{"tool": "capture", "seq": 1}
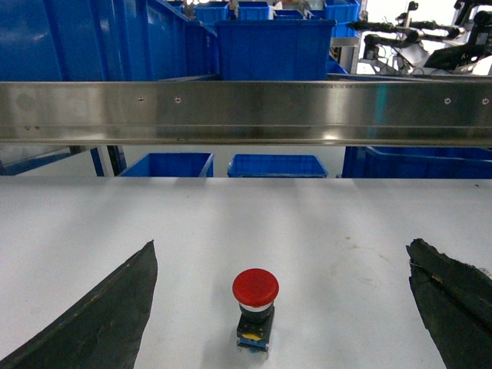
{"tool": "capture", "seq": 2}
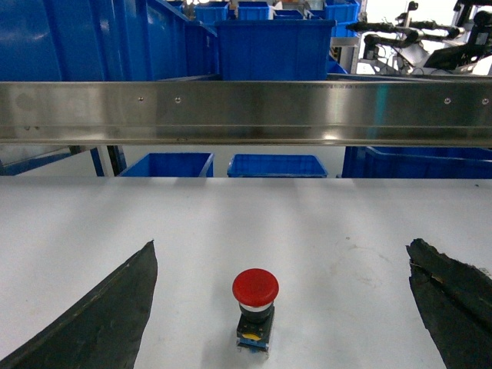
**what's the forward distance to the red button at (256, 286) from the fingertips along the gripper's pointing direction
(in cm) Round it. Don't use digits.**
eleven centimetres

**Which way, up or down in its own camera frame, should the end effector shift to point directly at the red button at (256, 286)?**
down

